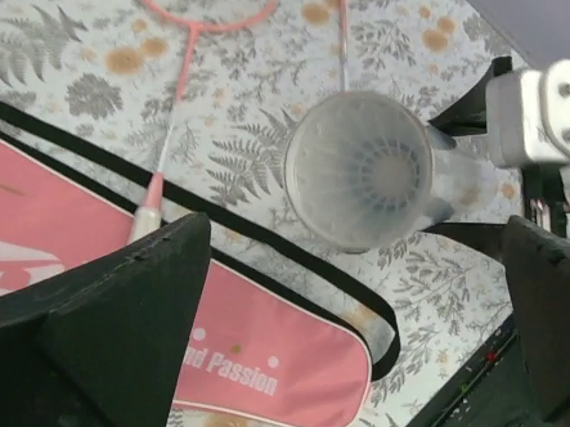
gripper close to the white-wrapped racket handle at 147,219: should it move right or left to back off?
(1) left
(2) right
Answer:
2
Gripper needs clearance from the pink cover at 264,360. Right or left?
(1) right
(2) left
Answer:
1
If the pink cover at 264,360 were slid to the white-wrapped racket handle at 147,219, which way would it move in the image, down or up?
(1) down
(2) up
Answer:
2
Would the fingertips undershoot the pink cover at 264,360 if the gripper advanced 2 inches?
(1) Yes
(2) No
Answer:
1
